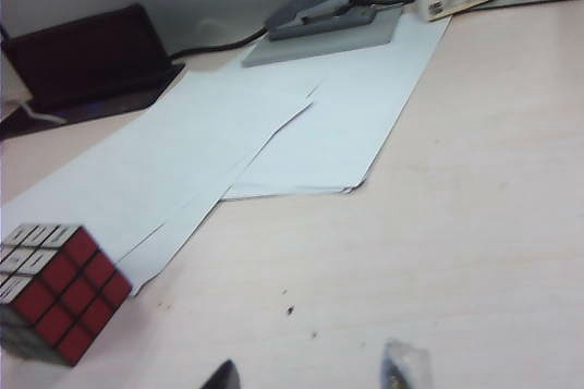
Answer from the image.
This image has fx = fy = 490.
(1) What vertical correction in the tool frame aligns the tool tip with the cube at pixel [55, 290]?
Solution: 4.6 in down
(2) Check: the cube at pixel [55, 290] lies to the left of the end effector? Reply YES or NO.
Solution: YES
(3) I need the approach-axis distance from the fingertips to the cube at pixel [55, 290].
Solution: 5.3 in
